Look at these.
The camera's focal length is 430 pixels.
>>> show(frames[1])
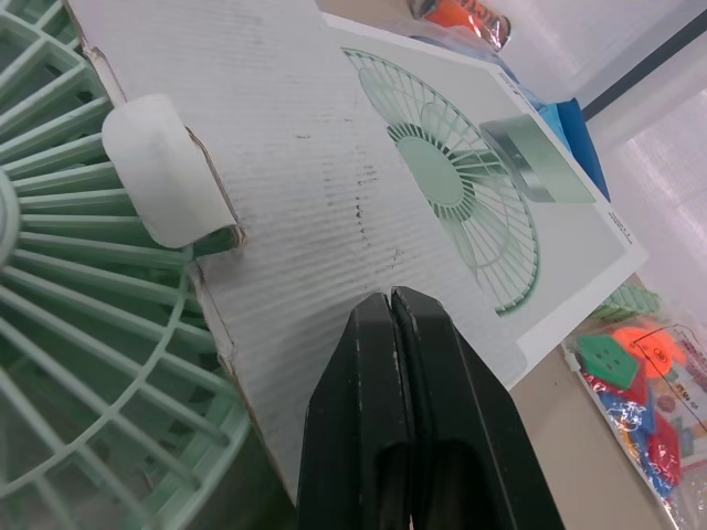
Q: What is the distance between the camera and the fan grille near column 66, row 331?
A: Roughly 0.078 m from the viewpoint.
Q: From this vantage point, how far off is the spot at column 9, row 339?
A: It's roughly 0.074 m from the lens.
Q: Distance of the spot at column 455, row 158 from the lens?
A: Estimated at 0.172 m.
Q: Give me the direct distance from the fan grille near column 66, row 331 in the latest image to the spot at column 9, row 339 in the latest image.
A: ~0.008 m
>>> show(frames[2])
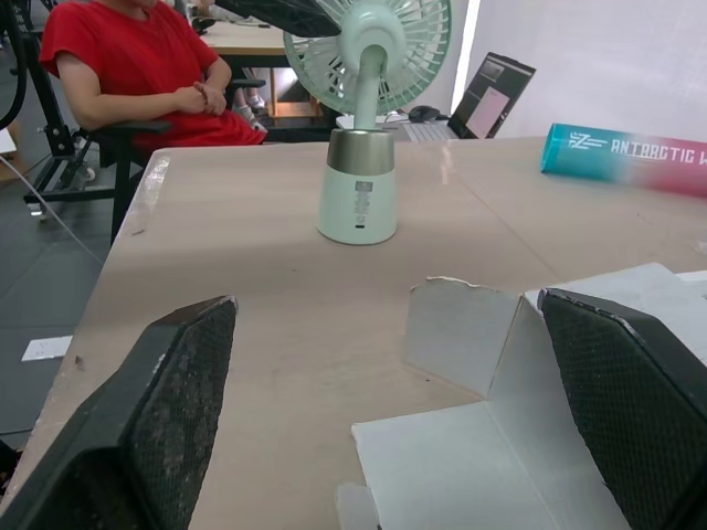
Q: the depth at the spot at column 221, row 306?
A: The camera is 0.091 m from the spot at column 221, row 306.
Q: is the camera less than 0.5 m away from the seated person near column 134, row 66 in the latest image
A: No.
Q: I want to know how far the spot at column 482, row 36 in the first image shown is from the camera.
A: Close to 0.491 m.
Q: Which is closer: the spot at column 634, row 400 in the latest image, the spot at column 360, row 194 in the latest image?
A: The spot at column 634, row 400 in the latest image, I think.
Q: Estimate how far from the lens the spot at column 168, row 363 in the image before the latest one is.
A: The camera is 0.084 m from the spot at column 168, row 363 in the image before the latest one.
